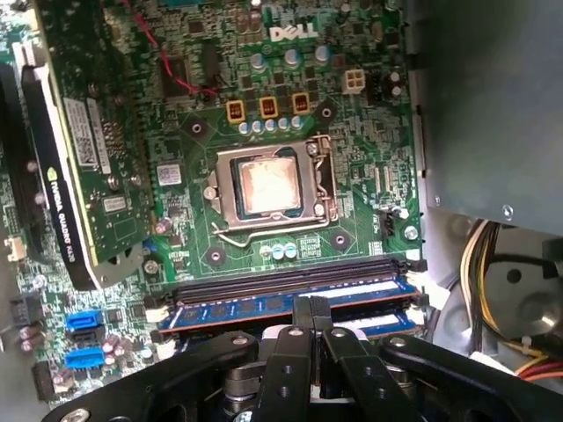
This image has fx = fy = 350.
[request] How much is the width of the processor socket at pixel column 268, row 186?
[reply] 1.8 inches
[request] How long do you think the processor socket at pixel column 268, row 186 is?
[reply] 2.9 inches
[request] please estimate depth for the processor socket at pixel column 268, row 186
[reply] 7.8 inches
